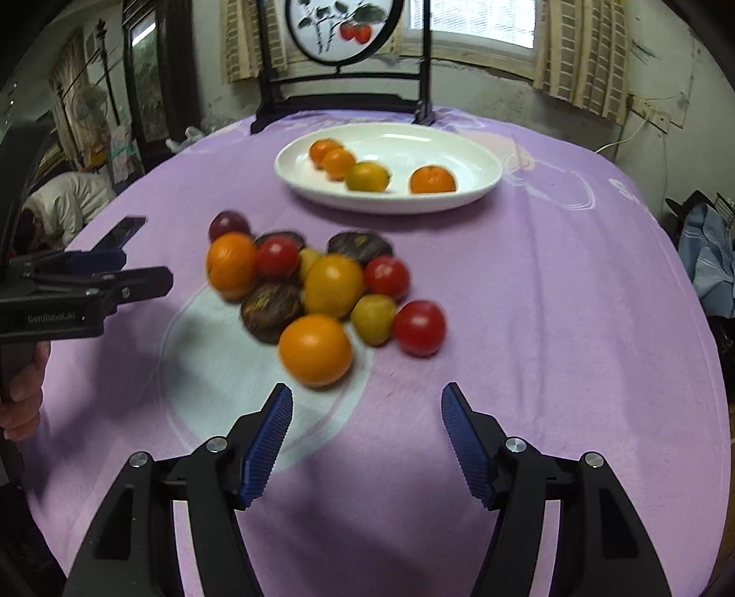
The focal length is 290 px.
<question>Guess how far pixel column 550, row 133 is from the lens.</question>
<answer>78.8 cm</answer>
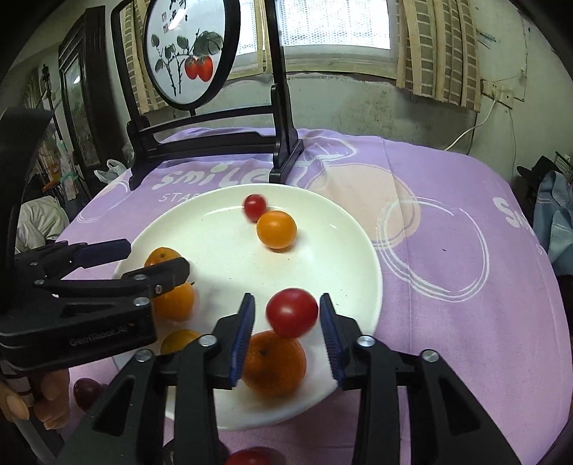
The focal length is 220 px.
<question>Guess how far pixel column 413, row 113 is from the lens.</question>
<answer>67.6 cm</answer>
